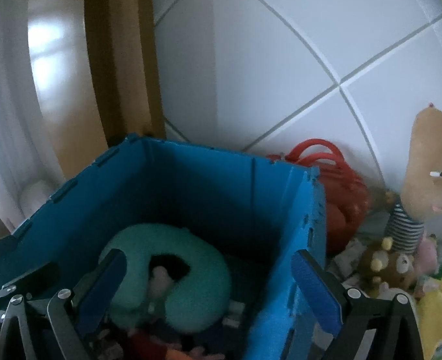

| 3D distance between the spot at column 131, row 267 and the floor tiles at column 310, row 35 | 60.8cm |
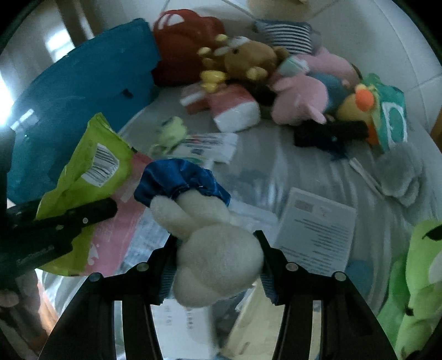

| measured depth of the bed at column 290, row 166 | 25.0cm |
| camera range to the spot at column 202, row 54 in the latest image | 30.3cm |
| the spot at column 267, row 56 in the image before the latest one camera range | 38.3cm |
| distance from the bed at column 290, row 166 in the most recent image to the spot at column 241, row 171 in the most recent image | 8.0cm |
